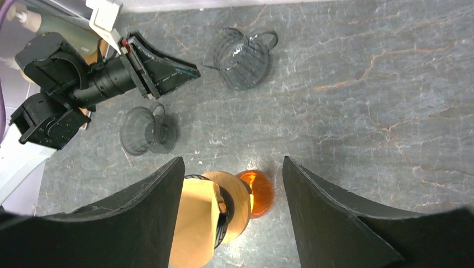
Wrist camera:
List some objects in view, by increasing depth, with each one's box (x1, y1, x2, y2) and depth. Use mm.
clear pitcher: [202, 27, 278, 91], 420 mm
orange cup: [236, 170, 274, 219], 455 mm

